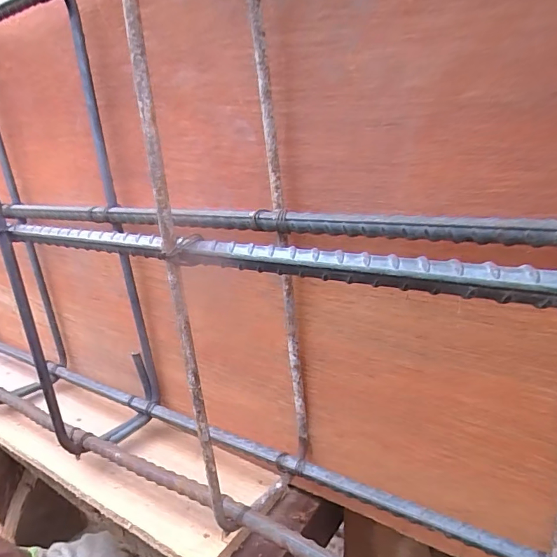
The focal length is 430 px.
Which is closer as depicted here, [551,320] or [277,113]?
[551,320]

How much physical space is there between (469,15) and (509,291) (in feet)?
0.44

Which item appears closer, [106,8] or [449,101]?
[449,101]

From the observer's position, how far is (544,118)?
198 mm

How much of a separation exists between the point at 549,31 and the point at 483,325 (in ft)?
0.42

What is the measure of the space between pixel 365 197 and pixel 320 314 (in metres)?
0.08

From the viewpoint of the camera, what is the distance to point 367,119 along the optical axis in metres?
0.24

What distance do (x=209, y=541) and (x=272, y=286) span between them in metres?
0.18

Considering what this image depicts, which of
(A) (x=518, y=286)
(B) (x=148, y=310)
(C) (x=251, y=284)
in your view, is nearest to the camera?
(A) (x=518, y=286)

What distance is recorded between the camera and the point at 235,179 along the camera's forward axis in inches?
11.31

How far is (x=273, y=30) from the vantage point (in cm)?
25.1

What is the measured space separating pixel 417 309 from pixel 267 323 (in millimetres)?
105

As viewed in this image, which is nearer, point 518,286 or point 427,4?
point 518,286

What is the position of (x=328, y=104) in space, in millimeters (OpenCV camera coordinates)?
(25, -91, 243)

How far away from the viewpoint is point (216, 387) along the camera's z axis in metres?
0.35

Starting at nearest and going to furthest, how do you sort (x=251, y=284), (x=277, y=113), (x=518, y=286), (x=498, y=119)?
(x=518, y=286) → (x=498, y=119) → (x=277, y=113) → (x=251, y=284)

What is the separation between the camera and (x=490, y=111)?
8.12 inches

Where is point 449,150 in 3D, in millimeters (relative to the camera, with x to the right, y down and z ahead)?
(80, -59, 219)

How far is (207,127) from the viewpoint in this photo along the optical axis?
289mm

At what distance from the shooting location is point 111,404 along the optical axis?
422 mm

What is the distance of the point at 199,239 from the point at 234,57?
127mm

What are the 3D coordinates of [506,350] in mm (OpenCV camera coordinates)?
(114, 38, 227)

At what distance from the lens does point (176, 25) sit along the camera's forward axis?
280 millimetres
